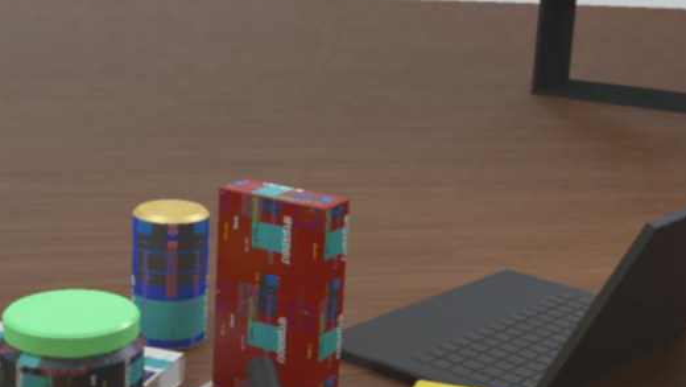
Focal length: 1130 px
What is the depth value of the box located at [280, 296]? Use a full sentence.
The camera is separated from the box located at [280, 296] by 842 millimetres.
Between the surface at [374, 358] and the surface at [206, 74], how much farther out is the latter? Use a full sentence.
From the viewpoint, the surface at [206, 74] is farther than the surface at [374, 358] by approximately 1651 millimetres.
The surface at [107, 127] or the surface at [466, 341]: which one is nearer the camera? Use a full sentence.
Of the surface at [107, 127] and the surface at [466, 341], the one in front from the camera's view is the surface at [466, 341].
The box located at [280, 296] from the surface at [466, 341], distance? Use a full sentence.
From the box located at [280, 296] to the surface at [466, 341] it is 245 millimetres.
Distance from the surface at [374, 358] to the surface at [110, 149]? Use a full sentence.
The actual distance between the surface at [110, 149] and the surface at [374, 358] is close to 915 millimetres.
